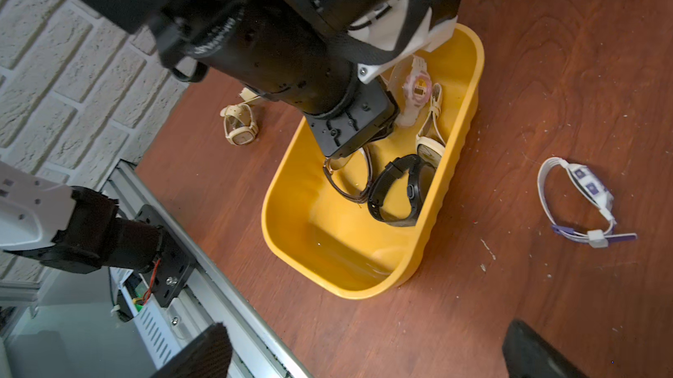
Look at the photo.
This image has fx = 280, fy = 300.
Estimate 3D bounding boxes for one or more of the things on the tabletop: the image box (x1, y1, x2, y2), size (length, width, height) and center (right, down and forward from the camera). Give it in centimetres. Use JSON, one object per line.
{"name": "white wristband", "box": [537, 157, 637, 248], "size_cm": [7.5, 4.3, 2.8], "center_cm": [17.7, 1.0, 19.0]}

